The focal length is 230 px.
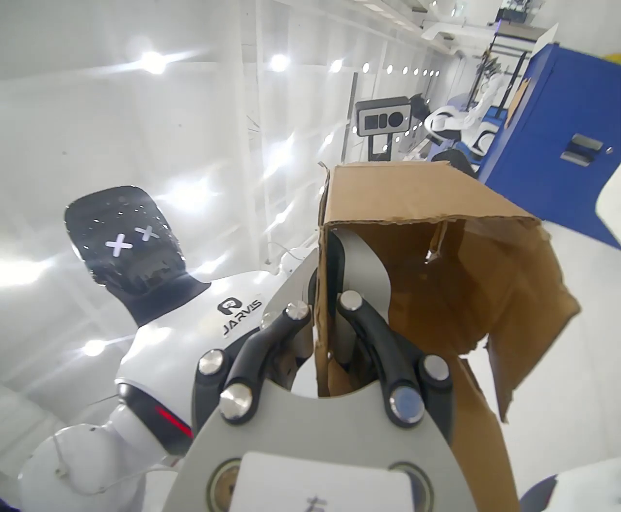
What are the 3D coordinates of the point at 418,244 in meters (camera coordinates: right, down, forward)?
(0.086, 0.000, 0.194)

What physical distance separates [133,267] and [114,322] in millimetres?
3707

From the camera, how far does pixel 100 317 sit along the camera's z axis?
9.324 feet

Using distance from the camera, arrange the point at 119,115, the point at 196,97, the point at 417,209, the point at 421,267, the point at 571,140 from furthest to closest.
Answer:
the point at 196,97 → the point at 119,115 → the point at 571,140 → the point at 421,267 → the point at 417,209

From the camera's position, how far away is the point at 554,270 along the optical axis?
3.39 inches

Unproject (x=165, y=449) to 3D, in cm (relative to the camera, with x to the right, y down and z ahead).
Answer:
(-20.0, 27.2, 28.1)

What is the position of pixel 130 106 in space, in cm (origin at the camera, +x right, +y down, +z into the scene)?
(-216.8, -159.8, 252.8)

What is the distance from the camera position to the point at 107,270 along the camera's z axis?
1.262 ft

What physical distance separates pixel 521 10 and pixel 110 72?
260.95 inches

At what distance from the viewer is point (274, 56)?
11.736 feet

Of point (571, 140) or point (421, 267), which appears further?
point (571, 140)

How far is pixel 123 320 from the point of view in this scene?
3086mm

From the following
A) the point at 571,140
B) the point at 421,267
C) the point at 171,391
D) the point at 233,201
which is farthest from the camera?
the point at 233,201

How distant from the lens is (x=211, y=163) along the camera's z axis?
3.506 metres

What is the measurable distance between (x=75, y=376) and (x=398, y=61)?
918.1 cm

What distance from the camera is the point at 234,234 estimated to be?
4301 millimetres

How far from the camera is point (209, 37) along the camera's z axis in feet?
9.356

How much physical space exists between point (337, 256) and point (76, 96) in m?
3.576

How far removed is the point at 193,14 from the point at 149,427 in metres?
4.063

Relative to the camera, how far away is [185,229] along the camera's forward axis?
356.7cm

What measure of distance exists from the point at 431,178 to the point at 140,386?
0.394 metres

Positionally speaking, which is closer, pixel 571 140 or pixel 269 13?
pixel 571 140
